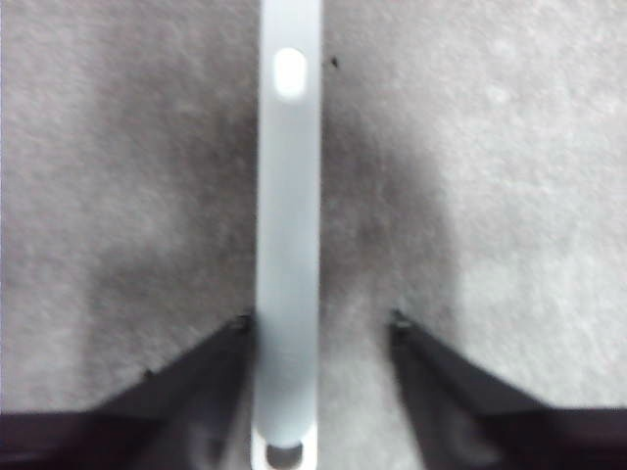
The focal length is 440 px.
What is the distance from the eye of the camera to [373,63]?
16.8 centimetres

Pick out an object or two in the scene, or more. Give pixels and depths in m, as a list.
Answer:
- handle (289, 245): 0.124 m

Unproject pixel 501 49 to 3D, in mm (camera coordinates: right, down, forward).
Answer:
(73, -76, 182)

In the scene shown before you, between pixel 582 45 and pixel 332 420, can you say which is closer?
pixel 332 420

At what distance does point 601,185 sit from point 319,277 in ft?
0.403

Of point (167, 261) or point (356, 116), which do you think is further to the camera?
point (356, 116)

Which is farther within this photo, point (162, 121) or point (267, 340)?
point (162, 121)

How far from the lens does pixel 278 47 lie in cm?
13.5

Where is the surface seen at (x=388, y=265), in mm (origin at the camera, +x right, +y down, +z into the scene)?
(24, 11, 156)

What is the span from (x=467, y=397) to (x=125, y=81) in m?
0.138

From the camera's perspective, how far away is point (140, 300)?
5.38 inches

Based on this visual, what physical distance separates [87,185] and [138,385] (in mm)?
77

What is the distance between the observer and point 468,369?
0.093m

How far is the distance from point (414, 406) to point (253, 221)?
7.6 centimetres

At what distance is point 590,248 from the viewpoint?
0.175 metres

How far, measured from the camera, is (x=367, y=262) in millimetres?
154

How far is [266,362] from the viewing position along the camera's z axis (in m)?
0.122

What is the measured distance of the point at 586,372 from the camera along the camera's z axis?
0.544ft
